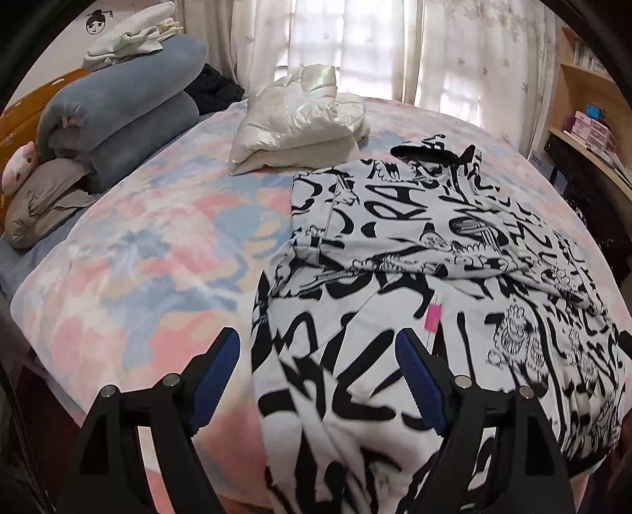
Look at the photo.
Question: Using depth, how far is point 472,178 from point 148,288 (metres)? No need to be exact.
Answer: About 0.65 metres.

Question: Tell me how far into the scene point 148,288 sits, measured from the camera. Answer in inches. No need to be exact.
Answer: About 10 inches.

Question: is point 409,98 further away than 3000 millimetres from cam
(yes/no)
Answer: No.

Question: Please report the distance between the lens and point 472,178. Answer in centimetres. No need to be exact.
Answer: About 45 centimetres.

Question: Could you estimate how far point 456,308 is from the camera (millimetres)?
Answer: About 229 millimetres.

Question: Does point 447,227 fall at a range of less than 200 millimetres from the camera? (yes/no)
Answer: No.

